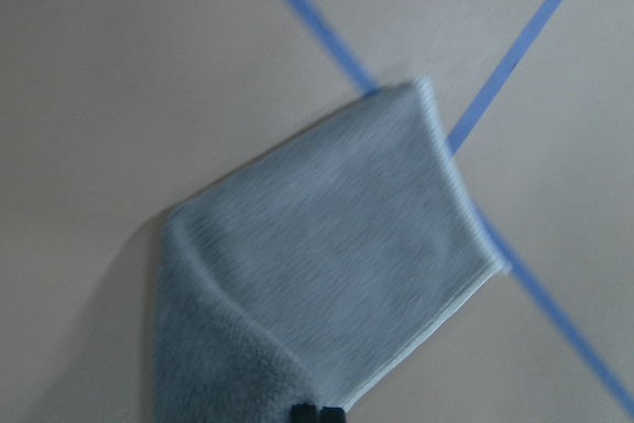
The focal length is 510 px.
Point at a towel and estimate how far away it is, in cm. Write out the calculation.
Location: (317, 263)
Edges: (154, 370), (465, 188)
Apparent size = √((465 − 154)² + (370 − 188)²) = 360 px
Real size ≈ 19.1 cm
Distance = focal length × real size ÷ apparent size = 510 × 19.1 ÷ 360 = 27.1 cm
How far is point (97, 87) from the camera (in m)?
0.219
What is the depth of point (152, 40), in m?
0.229
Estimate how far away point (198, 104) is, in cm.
23.6
